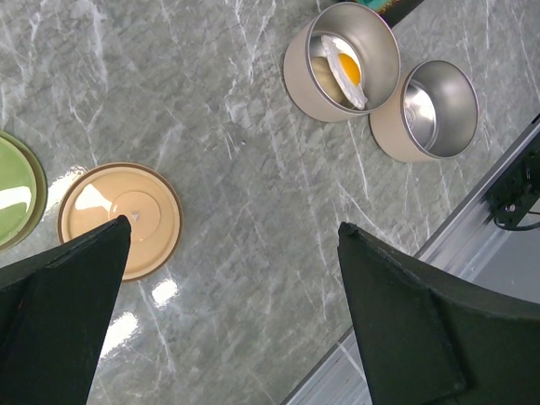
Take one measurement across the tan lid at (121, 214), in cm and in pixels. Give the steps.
Physical size ≈ 11.1 cm
Edge pixels: (72, 185), (175, 247)
Size in the image = √((175 - 72)² + (247 - 185)²) = 120 px
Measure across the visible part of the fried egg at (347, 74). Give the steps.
Physical size ≈ 8.7 cm
Edge pixels: (332, 37), (362, 108)
Size in the image = √((362 - 332)² + (108 - 37)²) = 77 px
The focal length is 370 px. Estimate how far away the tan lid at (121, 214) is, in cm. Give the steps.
Depth = focal length · physical size / size in the image = 370 · 11.1 / 120 = 34.2 cm
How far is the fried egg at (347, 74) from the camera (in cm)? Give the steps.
Depth = focal length · physical size / size in the image = 370 · 8.7 / 77 = 41.8 cm
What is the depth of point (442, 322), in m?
0.070
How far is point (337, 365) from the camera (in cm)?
43.1
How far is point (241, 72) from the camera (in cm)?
39.8
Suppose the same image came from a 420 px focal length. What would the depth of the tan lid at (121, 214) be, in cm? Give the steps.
Depth = focal length · physical size / size in the image = 420 · 11.1 / 120 = 38.9 cm
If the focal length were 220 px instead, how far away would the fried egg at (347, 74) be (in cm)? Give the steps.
Depth = focal length · physical size / size in the image = 220 · 8.7 / 77 = 24.9 cm
